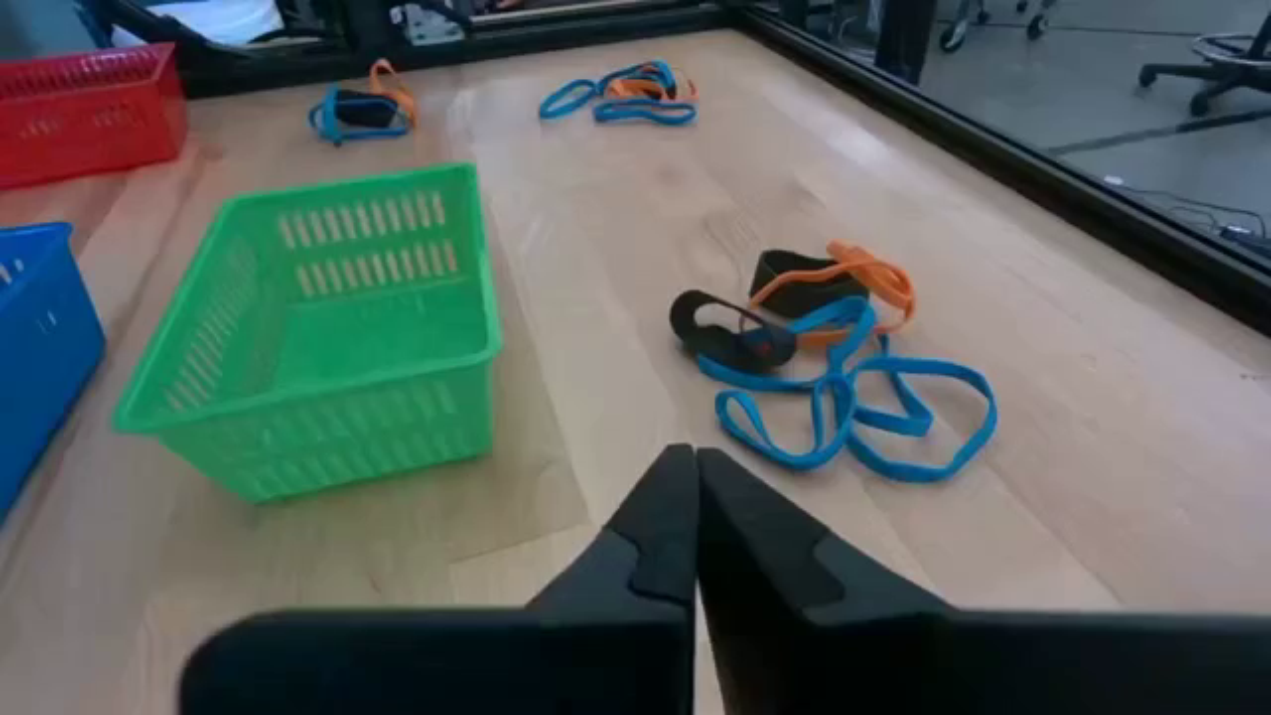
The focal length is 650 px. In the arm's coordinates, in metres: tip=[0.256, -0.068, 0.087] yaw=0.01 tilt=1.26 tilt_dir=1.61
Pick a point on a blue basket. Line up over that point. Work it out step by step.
Blue basket: pixel (50, 326)
Where the gripper would land: below the image
Gap right in the image ≈ -0.252 m
Gap up in the image ≈ 0.134 m
Image right, in the arm's axes = (cos(yaw), sin(yaw)) = (cos(0.01), sin(0.01)) = (1.000, 0.010)
Image up, in the arm's axes = (-sin(yaw), cos(yaw)) = (-0.010, 1.000)
Move = gap right · image right + gap up · image up = -0.252 · (1.000, 0.010) + 0.134 · (-0.010, 1.000) = (-0.253, 0.131) m
Goal = tip + move = (0.256, -0.068) + (-0.253, 0.131) = (0.003, 0.063) m
Distance to move = √((-0.253)² + 0.131²) = 0.285 m
Already lined up (within 0.02 m)? 0.285 ≥ 0.02, so no
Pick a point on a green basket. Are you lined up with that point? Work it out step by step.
Green basket: pixel (310, 386)
Where the gripper would land: below the image
Gap right in the image ≈ -0.113 m
Gap up in the image ≈ 0.072 m
Image right, in the arm's axes = (cos(yaw), sin(yaw)) = (cos(0.01), sin(0.01)) = (1.000, 0.010)
Image up, in the arm's axes = (-sin(yaw), cos(yaw)) = (-0.010, 1.000)
Move = gap right · image right + gap up · image up = -0.113 · (1.000, 0.010) + 0.072 · (-0.010, 1.000) = (-0.114, 0.071) m
Goal = tip + move = (0.256, -0.068) + (-0.114, 0.071) = (0.142, 0.003) m
Distance to move = √((-0.114)² + 0.071²) = 0.134 m
Lined up (within 0.02 m)? 0.134 ≥ 0.02, so no
